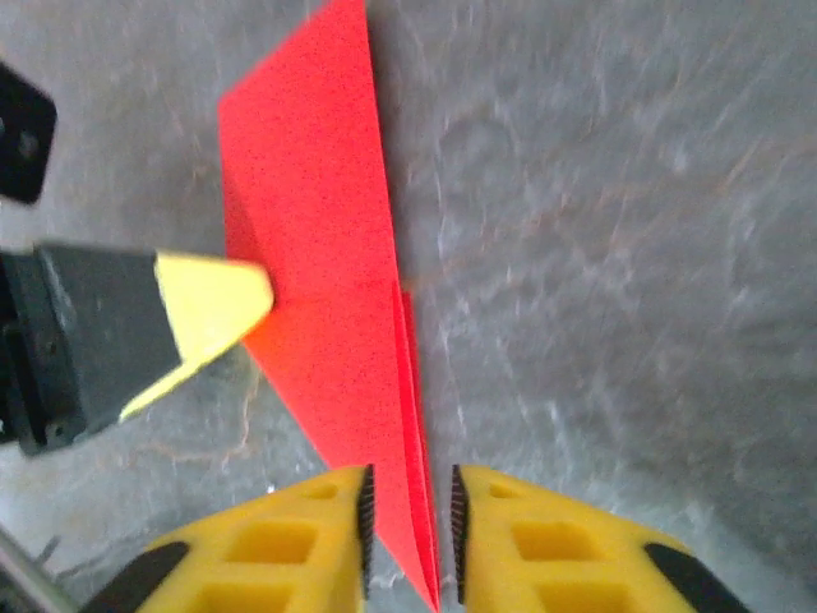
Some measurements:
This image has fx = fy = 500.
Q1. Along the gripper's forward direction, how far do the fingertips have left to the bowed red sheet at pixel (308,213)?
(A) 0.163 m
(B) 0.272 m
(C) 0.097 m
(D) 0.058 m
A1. (C) 0.097 m

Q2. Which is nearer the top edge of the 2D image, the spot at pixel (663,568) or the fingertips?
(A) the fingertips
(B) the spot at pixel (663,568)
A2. (A) the fingertips

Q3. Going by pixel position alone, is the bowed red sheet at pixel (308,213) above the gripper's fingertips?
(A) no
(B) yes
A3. (B) yes

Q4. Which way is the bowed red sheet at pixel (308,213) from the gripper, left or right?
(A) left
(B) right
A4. (A) left

